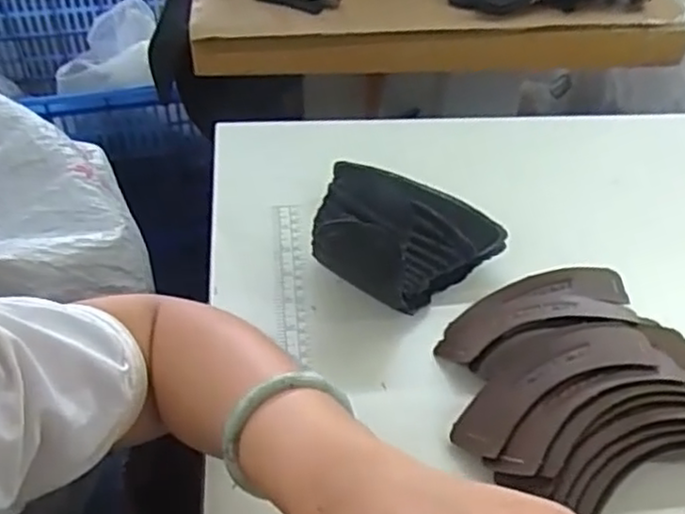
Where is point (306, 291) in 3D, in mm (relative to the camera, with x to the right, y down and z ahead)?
(-26, 25, 513)

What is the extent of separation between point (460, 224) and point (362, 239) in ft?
0.362

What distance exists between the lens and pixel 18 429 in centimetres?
29.6

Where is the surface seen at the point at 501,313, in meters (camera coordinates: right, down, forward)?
(0.110, 0.038, 0.487)

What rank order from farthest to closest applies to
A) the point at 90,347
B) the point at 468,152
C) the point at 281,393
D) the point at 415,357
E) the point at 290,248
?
the point at 468,152
the point at 290,248
the point at 415,357
the point at 90,347
the point at 281,393

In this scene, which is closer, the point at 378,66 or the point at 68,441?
the point at 68,441

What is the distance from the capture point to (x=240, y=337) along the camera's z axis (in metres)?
0.372

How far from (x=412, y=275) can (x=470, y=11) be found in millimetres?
374

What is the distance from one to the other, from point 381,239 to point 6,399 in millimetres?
227

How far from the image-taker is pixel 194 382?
14.65 inches

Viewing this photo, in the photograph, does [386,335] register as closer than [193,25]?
Yes

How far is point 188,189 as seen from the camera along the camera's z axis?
107.2 cm

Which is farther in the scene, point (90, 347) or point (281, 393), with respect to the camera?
point (90, 347)

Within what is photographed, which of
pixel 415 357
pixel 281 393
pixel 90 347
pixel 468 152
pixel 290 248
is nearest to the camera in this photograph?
pixel 281 393

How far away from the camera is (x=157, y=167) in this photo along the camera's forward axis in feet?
3.429

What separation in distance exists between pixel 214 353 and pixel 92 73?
748 mm

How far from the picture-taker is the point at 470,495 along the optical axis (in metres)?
0.220

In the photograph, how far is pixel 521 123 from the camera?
2.180 feet

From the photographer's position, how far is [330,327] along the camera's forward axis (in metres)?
0.495

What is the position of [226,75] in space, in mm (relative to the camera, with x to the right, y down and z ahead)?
(-125, -195, 764)

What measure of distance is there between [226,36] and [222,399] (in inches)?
17.99

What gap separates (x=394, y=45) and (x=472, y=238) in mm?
304

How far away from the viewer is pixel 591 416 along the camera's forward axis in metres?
0.416
